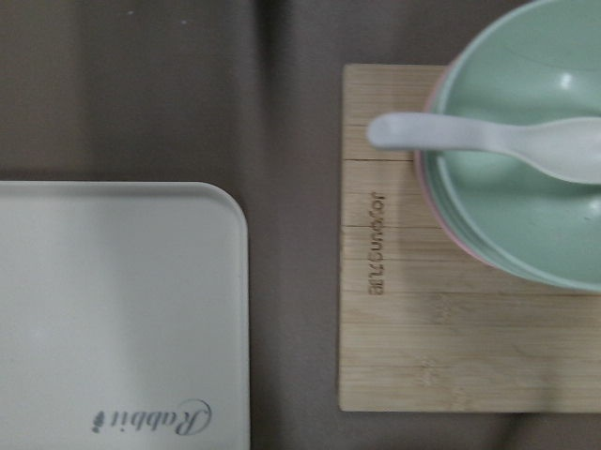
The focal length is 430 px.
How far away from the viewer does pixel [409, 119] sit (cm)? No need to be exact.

19 centimeters

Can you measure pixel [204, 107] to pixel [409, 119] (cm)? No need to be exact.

17 centimeters

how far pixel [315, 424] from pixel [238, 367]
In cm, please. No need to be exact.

7 centimeters

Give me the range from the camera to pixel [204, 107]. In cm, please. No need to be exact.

30 centimeters

